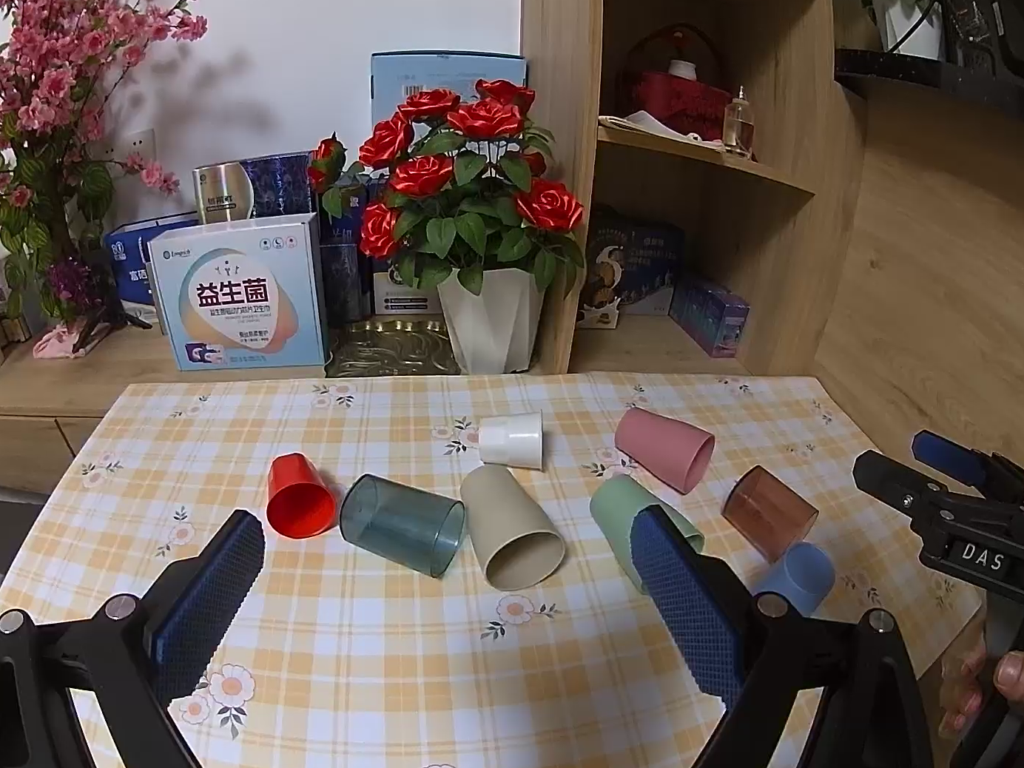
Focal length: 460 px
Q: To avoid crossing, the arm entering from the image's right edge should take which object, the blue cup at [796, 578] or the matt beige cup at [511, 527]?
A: The blue cup.
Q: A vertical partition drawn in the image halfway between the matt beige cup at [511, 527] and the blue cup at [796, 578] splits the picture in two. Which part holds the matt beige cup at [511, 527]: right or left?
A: Left.
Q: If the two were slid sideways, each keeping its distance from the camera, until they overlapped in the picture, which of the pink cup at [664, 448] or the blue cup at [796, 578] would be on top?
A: The blue cup.
